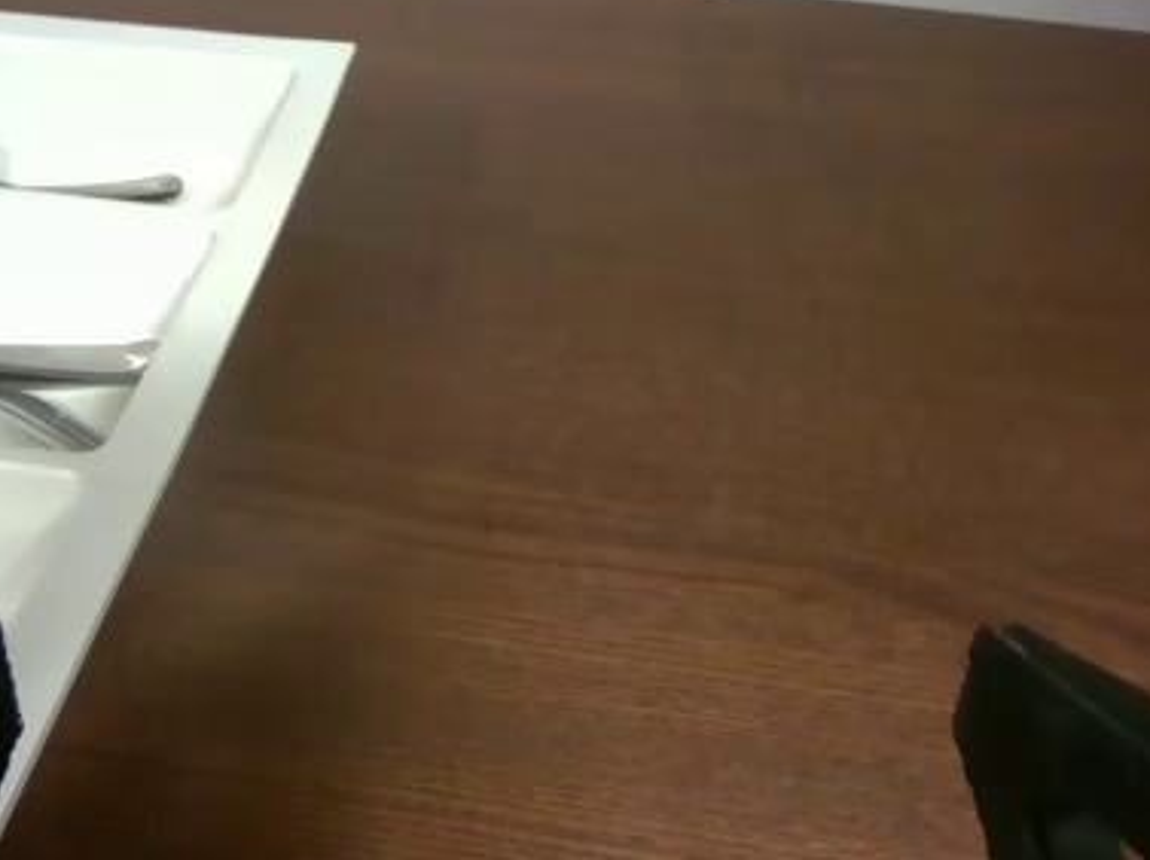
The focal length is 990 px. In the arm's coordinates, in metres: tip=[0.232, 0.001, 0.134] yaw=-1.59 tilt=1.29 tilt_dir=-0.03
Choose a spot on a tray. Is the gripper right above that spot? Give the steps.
Tray: at (160, 458)
Where the gripper would land: below the picture
Error right in the picture ≈ -0.070 m
Error up in the picture ≈ 0.104 m
Picture right, in the arm's axes = (cos(yaw), sin(yaw)) = (cos(-1.59), sin(-1.59)) = (-0.019, -1.000)
Picture up, in the arm's axes = (-sin(yaw), cos(yaw)) = (1.000, -0.019)
Move = error right · picture right + error up · picture up = -0.070 · (-0.019, -1.000) + 0.104 · (1.000, -0.019) = (0.105, 0.068) m
Goal = tip + move = (0.232, 0.001) + (0.105, 0.068) = (0.337, 0.069) m
Distance to move = √(0.105² + 0.068²) = 0.125 m
Lined up (within 0.02 m)? 0.125 ≥ 0.02, so no
